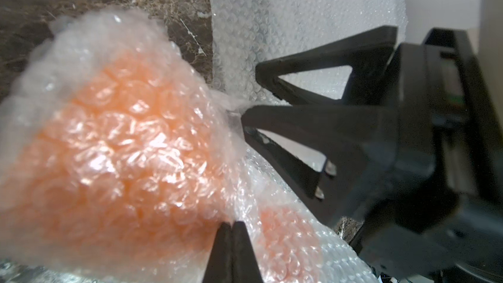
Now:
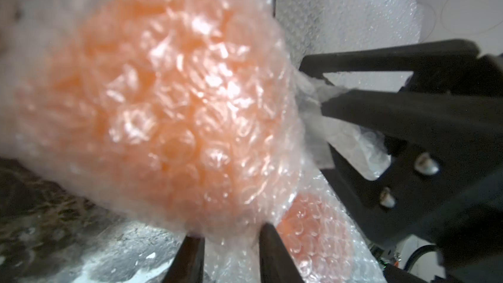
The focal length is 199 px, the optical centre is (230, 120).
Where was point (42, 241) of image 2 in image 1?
[19, 272]
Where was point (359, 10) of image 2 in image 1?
out of view
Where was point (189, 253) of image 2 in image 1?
on the gripper
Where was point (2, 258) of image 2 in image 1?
out of view
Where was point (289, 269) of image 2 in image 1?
on the gripper
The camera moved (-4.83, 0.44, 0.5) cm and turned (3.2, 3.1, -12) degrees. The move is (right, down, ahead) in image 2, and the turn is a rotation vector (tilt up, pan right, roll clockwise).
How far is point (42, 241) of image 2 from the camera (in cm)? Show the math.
In image 1: (19, 272)
Lens distortion: small, but non-square pixels can throw off triangulation
Depth by eye: about 9.5 cm
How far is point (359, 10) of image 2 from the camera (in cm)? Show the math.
In image 1: out of view, so can't triangulate
Depth by eye: about 26.7 cm
